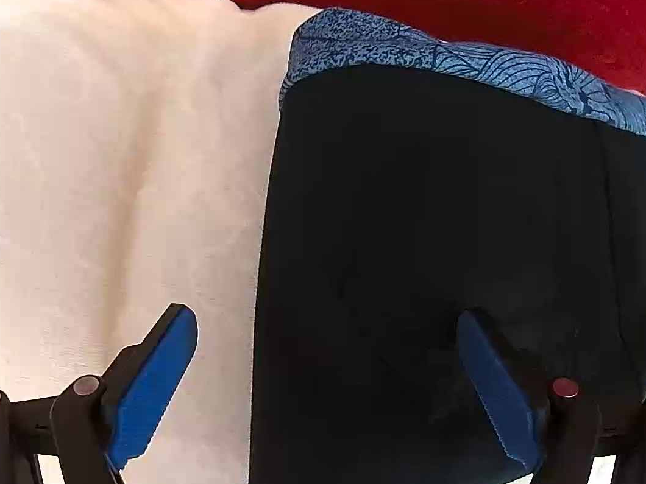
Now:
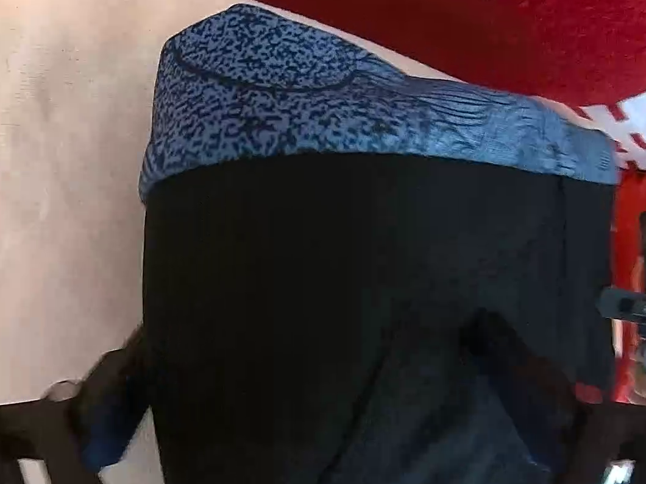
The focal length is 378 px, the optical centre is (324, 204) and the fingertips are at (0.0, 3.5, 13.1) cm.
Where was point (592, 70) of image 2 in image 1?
[636, 44]
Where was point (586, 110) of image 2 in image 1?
out of view
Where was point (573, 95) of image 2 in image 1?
[634, 76]
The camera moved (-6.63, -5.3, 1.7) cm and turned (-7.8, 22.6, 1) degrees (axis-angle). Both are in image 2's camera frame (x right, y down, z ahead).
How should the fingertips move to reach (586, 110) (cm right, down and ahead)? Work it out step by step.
Match in image 1: out of view, so can't triangulate
Estimated depth ≈ 22.9 cm
Right of the camera ≈ 19.9 cm
Down from the camera ≈ -7.1 cm
Offset = (right, down, depth) - fingertips = (19.9, -7.1, 22.9) - (0.0, 3.5, 13.1) = (19.9, -10.6, 9.8) cm
Between the fingers? no
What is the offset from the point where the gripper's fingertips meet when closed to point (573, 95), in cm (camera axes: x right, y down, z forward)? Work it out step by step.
Match in image 1: (634, 76)
Lens distortion: too large to triangulate
Estimated depth ≈ 20.6 cm
Right of the camera ≈ 16.8 cm
Down from the camera ≈ -7.4 cm
Offset = (right, down, depth) - fingertips = (16.8, -7.4, 20.6) - (0.0, 3.5, 13.1) = (16.8, -10.9, 7.5) cm
Between the fingers? no
